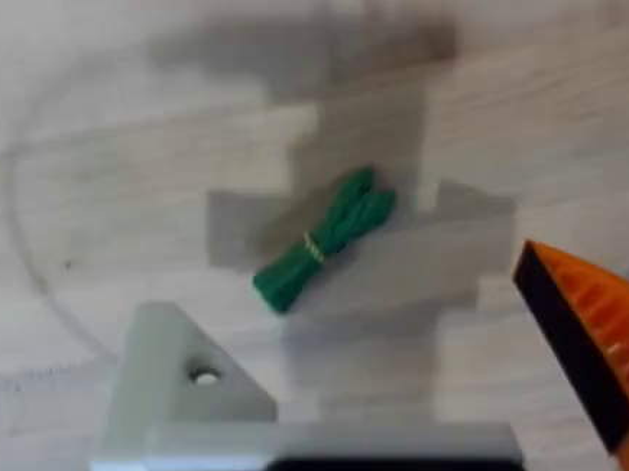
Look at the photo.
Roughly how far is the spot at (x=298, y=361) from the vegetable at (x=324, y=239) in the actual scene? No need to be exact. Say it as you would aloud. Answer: Four inches
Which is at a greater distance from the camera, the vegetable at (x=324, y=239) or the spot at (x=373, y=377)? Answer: The spot at (x=373, y=377)
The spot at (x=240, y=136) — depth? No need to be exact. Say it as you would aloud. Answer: Twelve inches
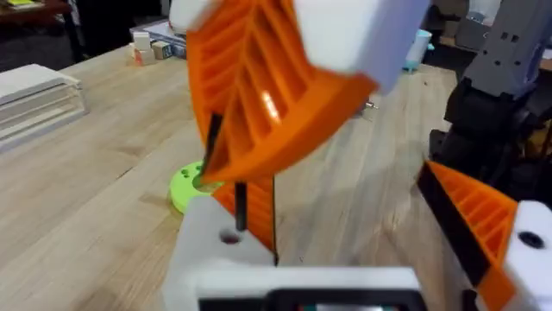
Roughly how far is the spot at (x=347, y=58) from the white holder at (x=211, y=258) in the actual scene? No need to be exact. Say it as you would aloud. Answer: Three inches
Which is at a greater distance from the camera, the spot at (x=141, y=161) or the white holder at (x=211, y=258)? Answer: The spot at (x=141, y=161)
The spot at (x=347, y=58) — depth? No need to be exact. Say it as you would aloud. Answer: Three inches
